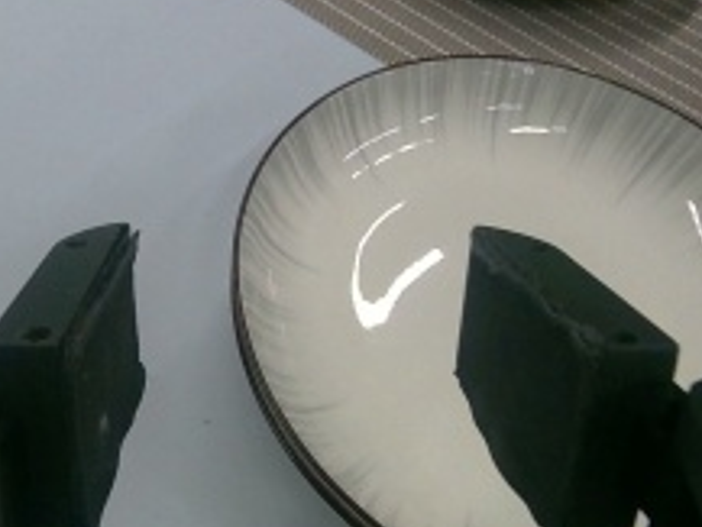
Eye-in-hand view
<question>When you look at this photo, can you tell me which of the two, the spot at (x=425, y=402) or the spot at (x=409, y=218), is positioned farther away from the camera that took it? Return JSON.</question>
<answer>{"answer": "spot at (x=409, y=218)"}</answer>
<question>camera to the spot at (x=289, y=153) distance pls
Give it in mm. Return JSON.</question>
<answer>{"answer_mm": 222}</answer>
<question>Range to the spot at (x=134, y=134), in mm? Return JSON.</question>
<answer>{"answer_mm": 262}</answer>
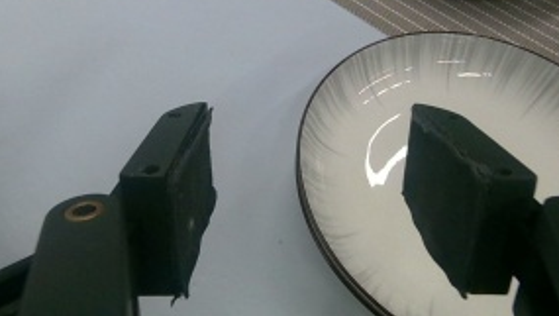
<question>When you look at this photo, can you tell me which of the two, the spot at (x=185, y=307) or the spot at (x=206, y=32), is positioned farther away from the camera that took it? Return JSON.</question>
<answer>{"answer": "spot at (x=206, y=32)"}</answer>
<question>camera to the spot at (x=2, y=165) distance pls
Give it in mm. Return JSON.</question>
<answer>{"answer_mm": 246}</answer>
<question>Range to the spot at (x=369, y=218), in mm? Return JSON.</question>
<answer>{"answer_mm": 220}</answer>
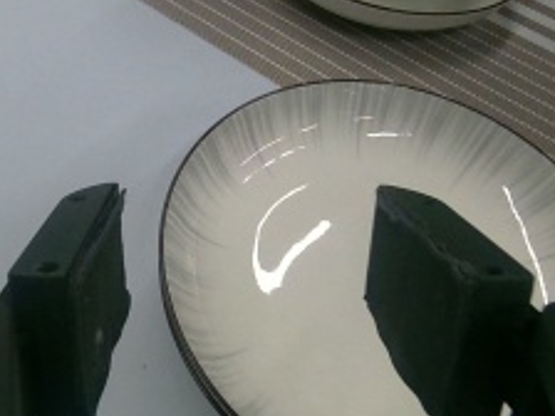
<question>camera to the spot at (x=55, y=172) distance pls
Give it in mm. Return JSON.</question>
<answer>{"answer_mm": 248}</answer>
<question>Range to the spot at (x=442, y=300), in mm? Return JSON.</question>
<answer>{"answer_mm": 83}</answer>
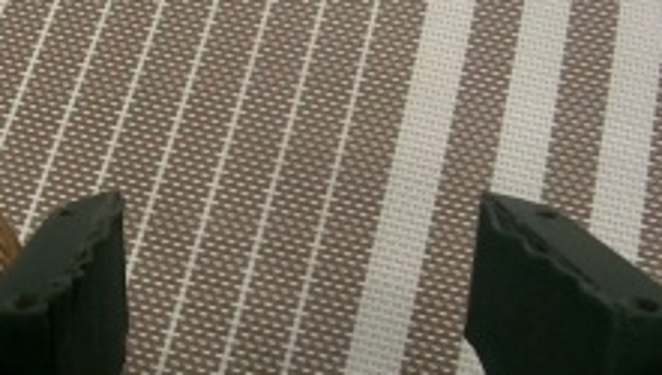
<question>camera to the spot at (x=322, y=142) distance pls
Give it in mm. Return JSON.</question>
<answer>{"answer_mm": 152}</answer>
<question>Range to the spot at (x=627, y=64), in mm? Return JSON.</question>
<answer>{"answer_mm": 167}</answer>
